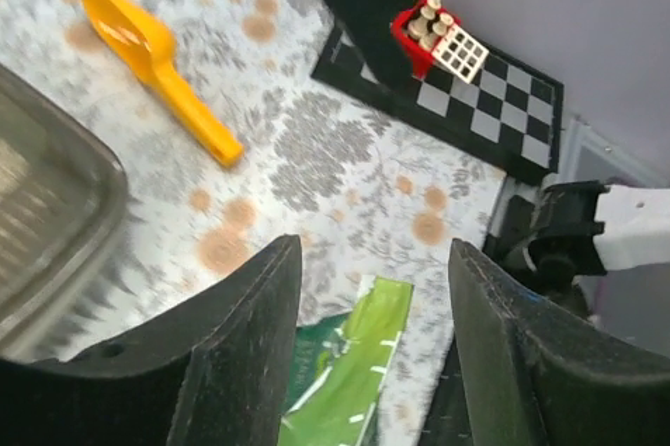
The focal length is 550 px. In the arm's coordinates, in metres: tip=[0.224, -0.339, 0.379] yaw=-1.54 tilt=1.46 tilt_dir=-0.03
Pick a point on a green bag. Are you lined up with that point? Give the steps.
Green bag: at (342, 354)
Going straight down, the gripper lands at: (187, 432)
Offset right in the image: about 0.060 m
Offset up in the image: about 0.024 m
Image right, in the arm's axes = (cos(yaw), sin(yaw)) = (cos(-1.54), sin(-1.54)) = (0.031, -1.000)
Image up, in the arm's axes = (-sin(yaw), cos(yaw)) = (1.000, 0.031)
Move = offset right * image right + offset up * image up = 0.060 * (0.031, -1.000) + 0.024 * (1.000, 0.031) = (0.026, -0.059) m
Goal = tip + move = (0.224, -0.339) + (0.026, -0.059) = (0.250, -0.398) m
Distance to move = sqrt(0.026^2 + (-0.059)^2) = 0.064 m
Lined up (within 0.02 m)? 0.064 >= 0.02, so no
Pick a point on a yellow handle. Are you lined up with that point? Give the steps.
Yellow handle: at (170, 87)
Going straight down, the gripper lands at: (187, 432)
Offset right in the image: about -0.074 m
Offset up in the image: about 0.294 m
Image right, in the arm's axes = (cos(yaw), sin(yaw)) = (cos(-1.54), sin(-1.54)) = (0.031, -1.000)
Image up, in the arm's axes = (-sin(yaw), cos(yaw)) = (1.000, 0.031)
Move = offset right * image right + offset up * image up = -0.074 * (0.031, -1.000) + 0.294 * (1.000, 0.031) = (0.292, 0.083) m
Goal = tip + move = (0.224, -0.339) + (0.292, 0.083) = (0.516, -0.256) m
Distance to move = sqrt(0.292^2 + 0.083^2) = 0.304 m
Lined up (within 0.02 m)? 0.304 >= 0.02, so no
